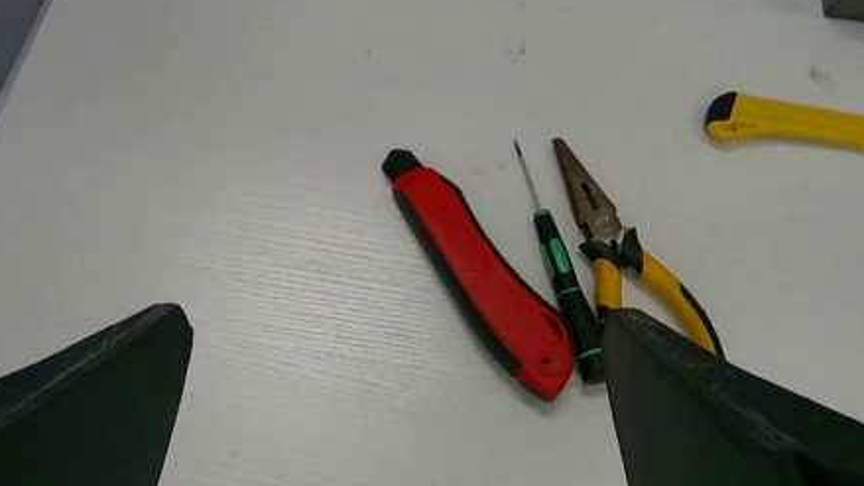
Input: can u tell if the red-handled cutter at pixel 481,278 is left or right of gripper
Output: right
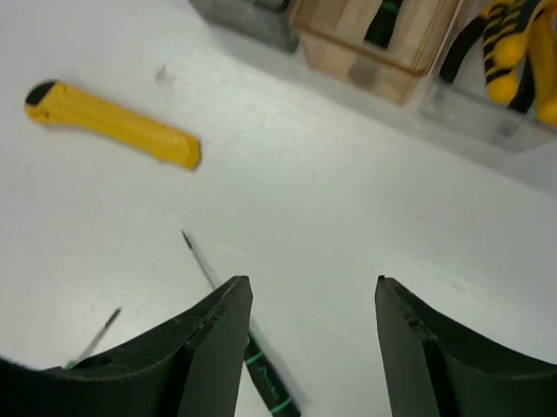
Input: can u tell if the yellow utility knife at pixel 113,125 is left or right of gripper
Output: left
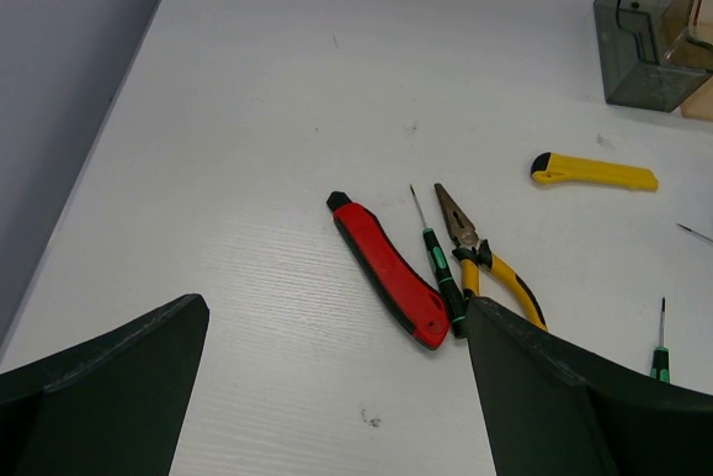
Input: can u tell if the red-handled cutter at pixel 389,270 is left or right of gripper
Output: right
